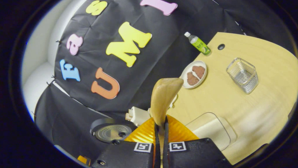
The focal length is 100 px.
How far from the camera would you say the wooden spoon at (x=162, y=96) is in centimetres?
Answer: 9.6
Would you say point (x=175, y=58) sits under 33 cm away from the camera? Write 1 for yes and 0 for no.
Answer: 0
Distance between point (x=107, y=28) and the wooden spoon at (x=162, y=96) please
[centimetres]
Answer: 88.2
